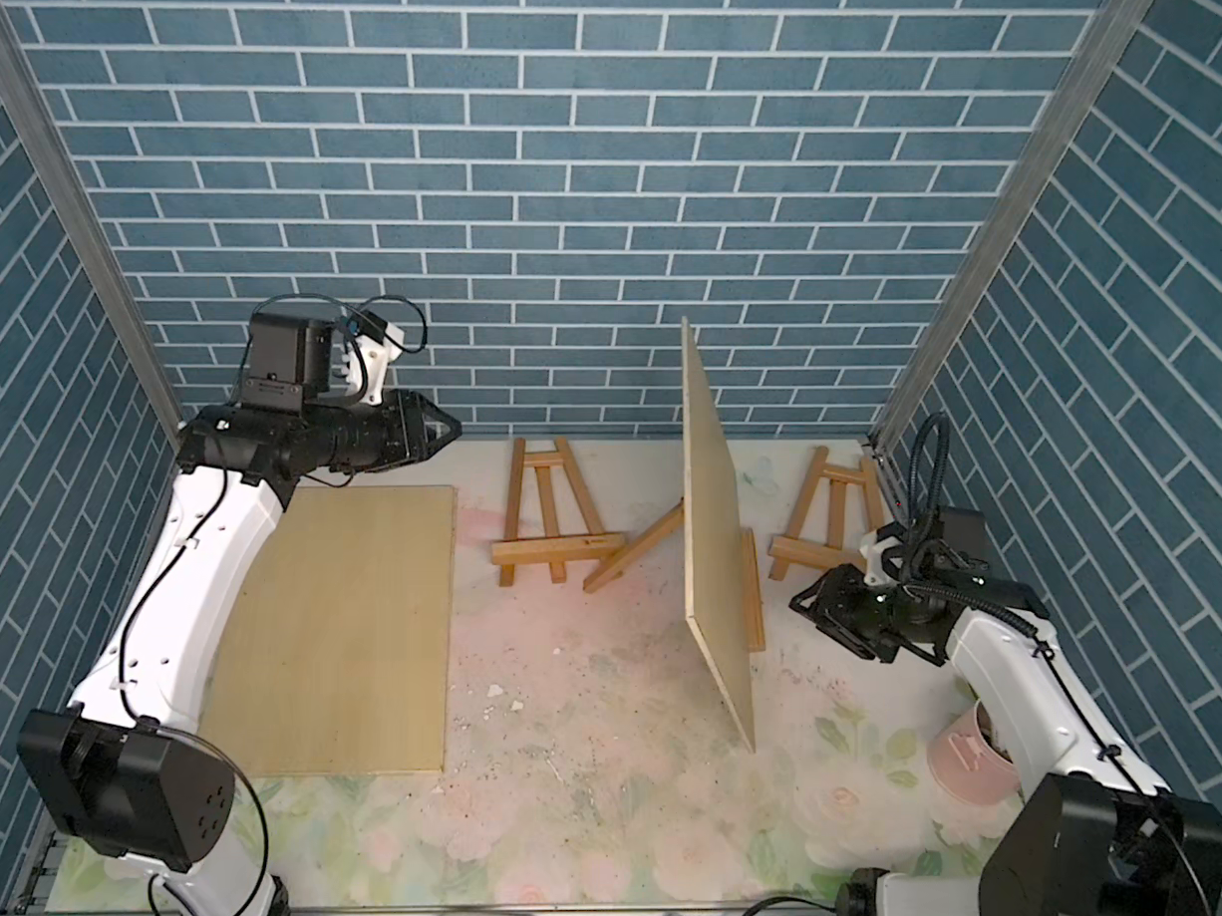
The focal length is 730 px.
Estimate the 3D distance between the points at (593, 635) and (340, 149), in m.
0.70
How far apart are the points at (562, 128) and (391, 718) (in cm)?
74.5
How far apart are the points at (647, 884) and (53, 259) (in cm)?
102.9
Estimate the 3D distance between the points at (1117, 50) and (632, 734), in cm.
93.7
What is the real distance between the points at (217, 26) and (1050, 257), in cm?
101.0
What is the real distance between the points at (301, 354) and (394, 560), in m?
0.52
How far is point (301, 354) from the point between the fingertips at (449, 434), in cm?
20.5
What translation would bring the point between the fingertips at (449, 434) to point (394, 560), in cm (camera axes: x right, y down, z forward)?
-10.4, 15.3, 30.5
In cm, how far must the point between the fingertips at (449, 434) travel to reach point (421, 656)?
35.7
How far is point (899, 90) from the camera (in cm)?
85.0
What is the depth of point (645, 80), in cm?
83.5
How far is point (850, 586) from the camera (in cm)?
77.6
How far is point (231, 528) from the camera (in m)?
0.50
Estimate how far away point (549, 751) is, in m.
0.90
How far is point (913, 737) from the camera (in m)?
0.91
